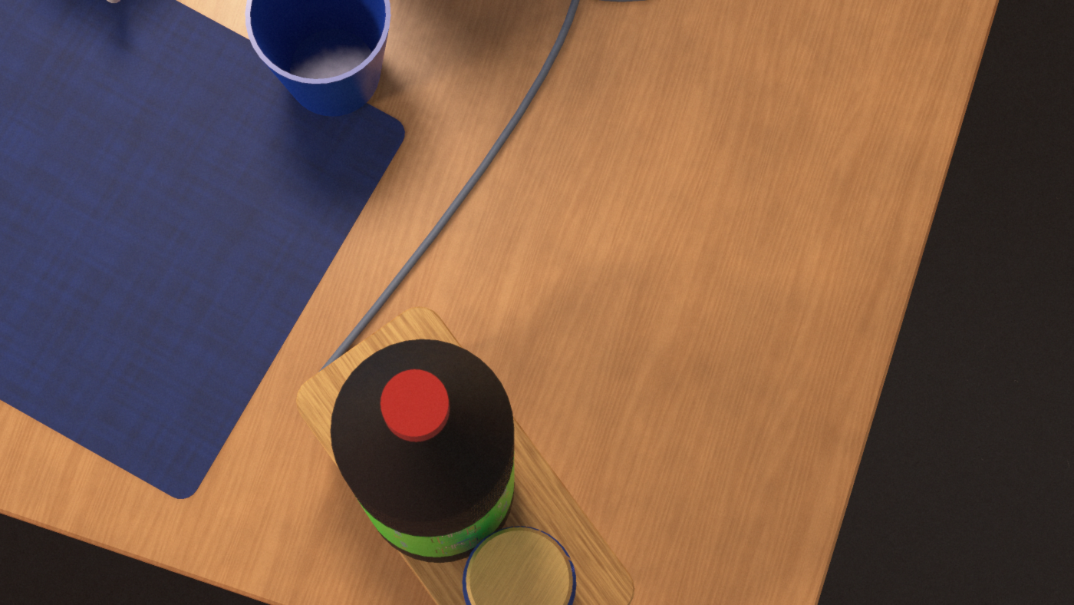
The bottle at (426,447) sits ninety-four centimetres from the camera.
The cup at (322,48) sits one hundred thirty-six centimetres from the camera.
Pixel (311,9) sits one hundred thirty-three centimetres from the camera.
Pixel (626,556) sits one hundred thirty centimetres from the camera.
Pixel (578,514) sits one hundred twenty-two centimetres from the camera.
